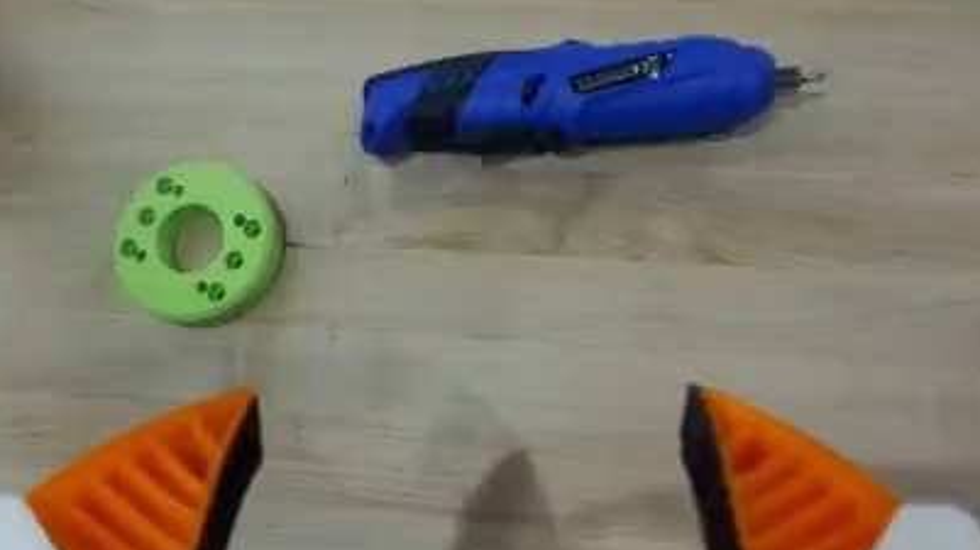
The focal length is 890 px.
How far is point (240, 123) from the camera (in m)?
0.50
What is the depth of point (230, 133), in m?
0.50
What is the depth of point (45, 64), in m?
0.53
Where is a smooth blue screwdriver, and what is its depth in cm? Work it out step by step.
Location: (570, 96)
Endpoints: (362, 115), (805, 73)
Span in pixels = √((805 - 362)² + (115 - 73)²) = 445 px
True span ≈ 22.7 cm
Distance = focal length × true span / span in pixels = 890 × 22.7 / 445 = 45.4 cm
